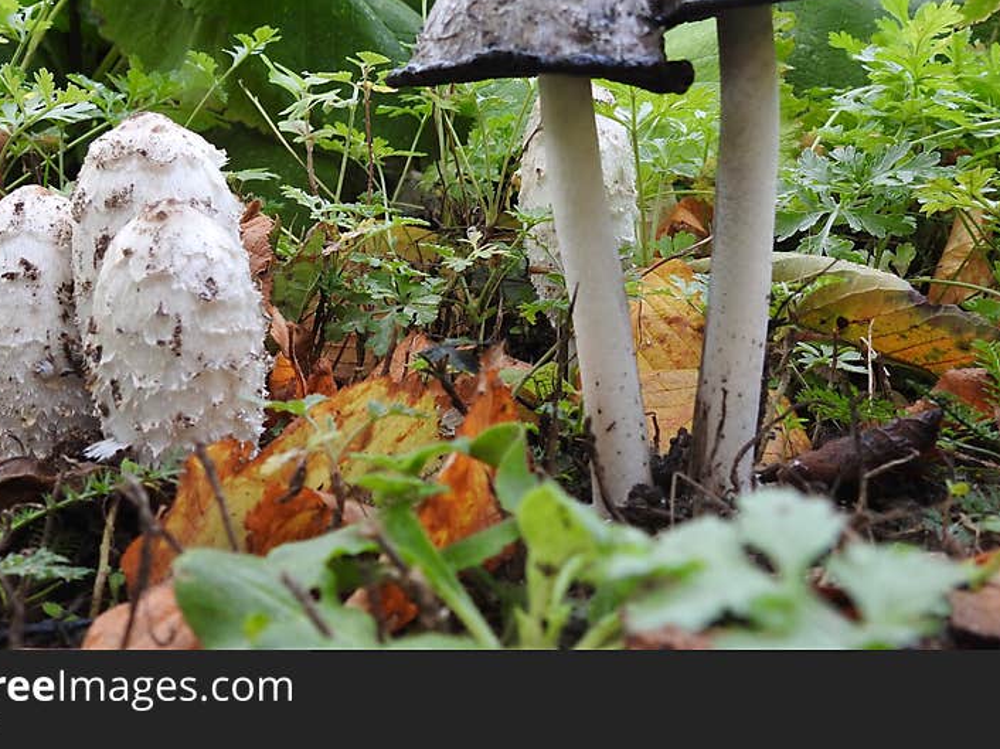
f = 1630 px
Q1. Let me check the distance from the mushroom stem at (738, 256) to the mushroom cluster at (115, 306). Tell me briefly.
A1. Best guess: 15 cm.

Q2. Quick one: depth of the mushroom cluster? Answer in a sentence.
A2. Its depth is about 40 cm.

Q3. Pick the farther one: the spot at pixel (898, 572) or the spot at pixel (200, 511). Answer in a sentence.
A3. The spot at pixel (200, 511) is deeper.

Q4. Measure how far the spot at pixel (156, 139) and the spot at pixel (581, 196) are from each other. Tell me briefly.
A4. About 12 cm.

